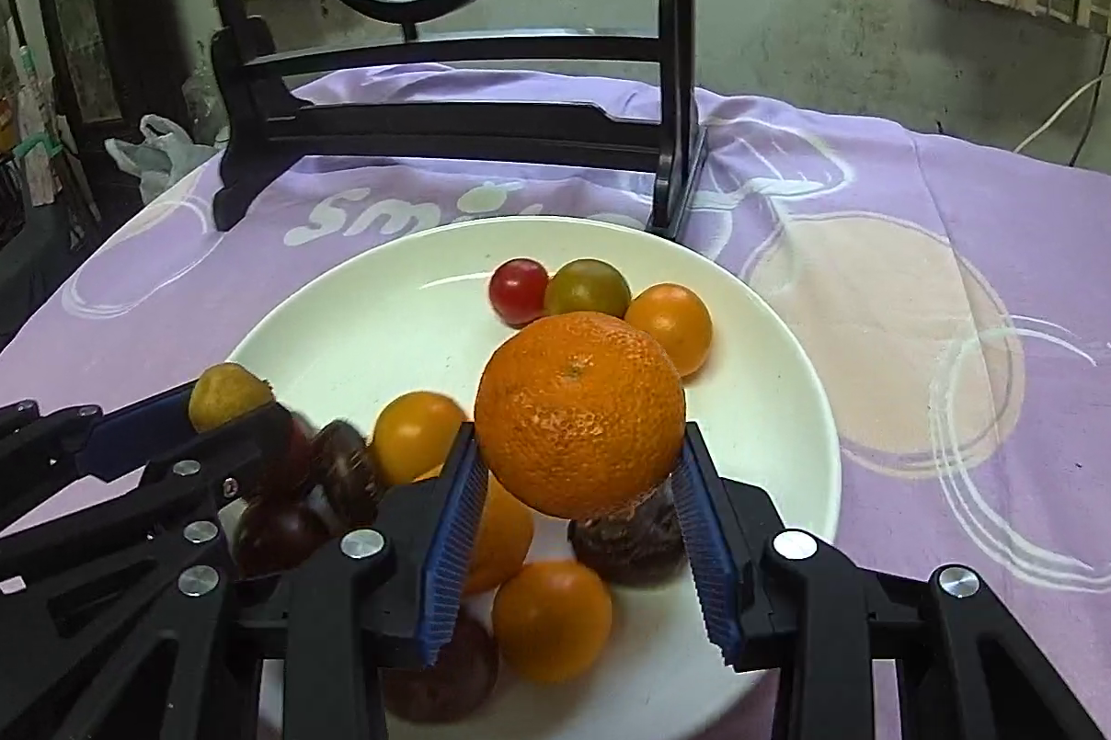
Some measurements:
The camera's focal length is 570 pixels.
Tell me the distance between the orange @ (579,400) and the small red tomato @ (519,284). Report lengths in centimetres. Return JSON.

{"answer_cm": 16.1}

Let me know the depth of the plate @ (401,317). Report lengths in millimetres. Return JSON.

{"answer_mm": 274}

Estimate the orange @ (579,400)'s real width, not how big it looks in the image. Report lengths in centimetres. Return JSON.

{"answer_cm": 4.0}

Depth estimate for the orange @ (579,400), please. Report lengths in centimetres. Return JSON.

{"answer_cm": 10.0}

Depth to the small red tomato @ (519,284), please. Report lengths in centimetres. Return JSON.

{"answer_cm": 25.7}

